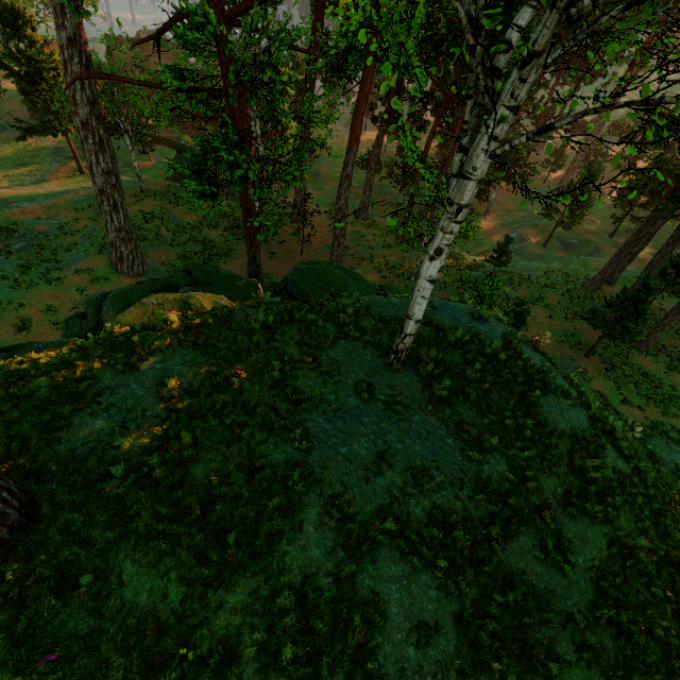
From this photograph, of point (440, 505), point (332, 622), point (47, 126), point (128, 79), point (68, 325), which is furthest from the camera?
point (47, 126)

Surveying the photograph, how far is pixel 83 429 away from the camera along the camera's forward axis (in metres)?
6.52

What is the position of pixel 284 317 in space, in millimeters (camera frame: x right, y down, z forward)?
(-1571, -644, 9578)

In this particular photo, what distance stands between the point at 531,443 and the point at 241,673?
24.0ft

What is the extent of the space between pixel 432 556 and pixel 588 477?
190 inches

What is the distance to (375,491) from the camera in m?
6.67

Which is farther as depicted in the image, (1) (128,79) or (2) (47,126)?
(2) (47,126)

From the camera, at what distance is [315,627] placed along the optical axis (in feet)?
17.1

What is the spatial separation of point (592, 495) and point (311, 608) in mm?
7240

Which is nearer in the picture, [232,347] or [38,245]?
[232,347]

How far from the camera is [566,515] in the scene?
25.7ft

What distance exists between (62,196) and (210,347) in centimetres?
3411

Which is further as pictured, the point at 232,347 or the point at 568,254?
the point at 568,254

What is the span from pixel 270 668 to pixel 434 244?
24.6 ft

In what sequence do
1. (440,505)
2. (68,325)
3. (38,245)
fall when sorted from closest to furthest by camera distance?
(440,505) → (68,325) → (38,245)

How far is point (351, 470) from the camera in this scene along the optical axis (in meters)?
6.76

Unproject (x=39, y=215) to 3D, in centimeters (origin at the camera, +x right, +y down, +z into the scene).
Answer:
(-2570, -1069, 2911)

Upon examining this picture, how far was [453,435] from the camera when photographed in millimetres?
7957

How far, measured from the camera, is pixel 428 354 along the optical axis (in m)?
9.32

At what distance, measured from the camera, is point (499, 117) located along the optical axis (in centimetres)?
503

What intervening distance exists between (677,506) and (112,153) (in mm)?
29781

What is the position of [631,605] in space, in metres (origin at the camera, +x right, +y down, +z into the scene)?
(6.64, 6.03, 7.74)

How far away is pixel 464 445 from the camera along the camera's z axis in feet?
25.8
